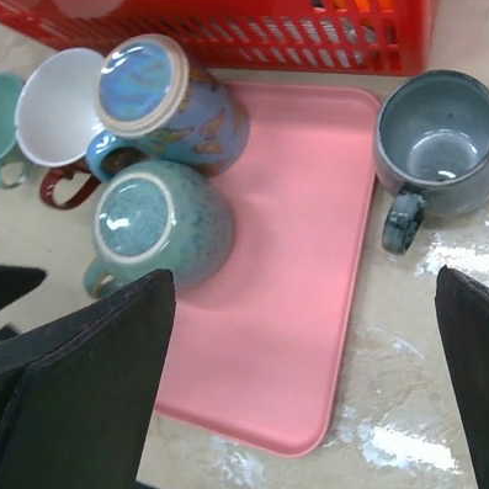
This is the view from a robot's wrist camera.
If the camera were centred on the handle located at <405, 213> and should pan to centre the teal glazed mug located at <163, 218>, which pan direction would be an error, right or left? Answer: right
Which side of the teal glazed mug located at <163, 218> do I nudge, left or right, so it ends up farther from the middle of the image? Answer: right
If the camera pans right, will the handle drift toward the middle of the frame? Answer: yes
